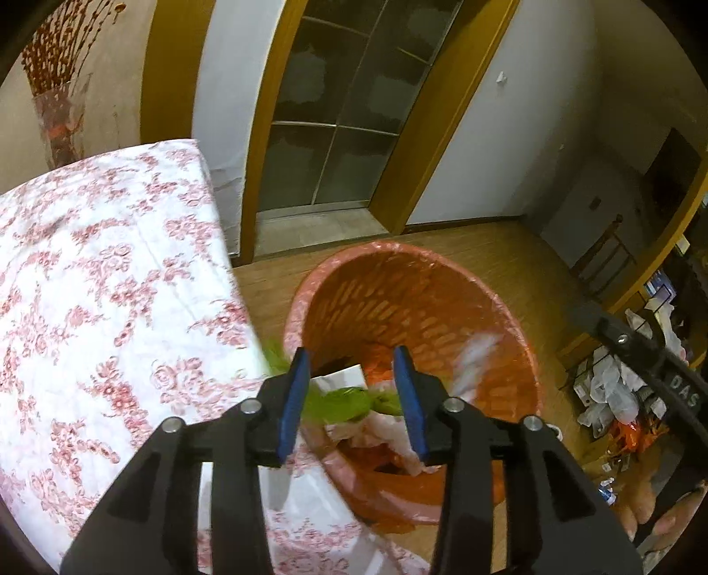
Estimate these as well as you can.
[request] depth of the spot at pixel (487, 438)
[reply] The spot at pixel (487, 438) lies at roughly 0.061m from the camera.
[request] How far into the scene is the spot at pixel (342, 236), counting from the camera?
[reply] The spot at pixel (342, 236) appears at a camera distance of 1.531m.
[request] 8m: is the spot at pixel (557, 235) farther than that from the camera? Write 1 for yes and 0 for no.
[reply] 0
